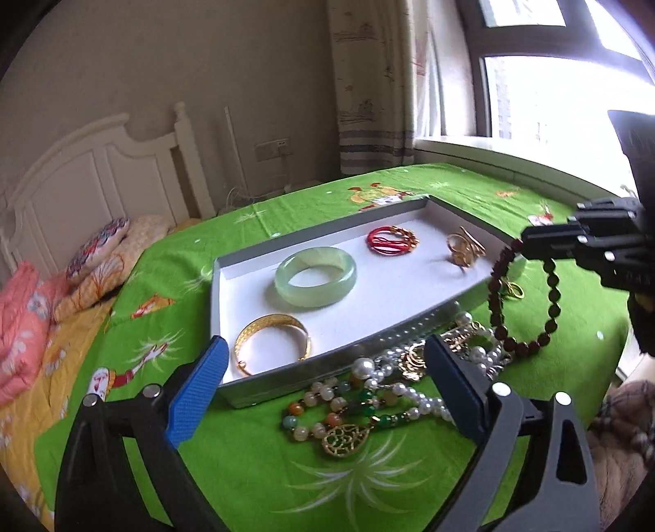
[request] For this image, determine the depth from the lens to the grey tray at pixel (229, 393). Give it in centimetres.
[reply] Maybe 13.0 cm.
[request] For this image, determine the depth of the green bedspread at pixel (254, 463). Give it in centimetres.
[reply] Maybe 11.3 cm.
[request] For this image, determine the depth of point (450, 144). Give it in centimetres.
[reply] Maybe 59.3 cm.
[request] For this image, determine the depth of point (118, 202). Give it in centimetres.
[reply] Maybe 86.0 cm.
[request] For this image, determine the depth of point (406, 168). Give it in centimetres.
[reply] Maybe 58.1 cm.
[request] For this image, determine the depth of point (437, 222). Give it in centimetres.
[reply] Maybe 30.5 cm.
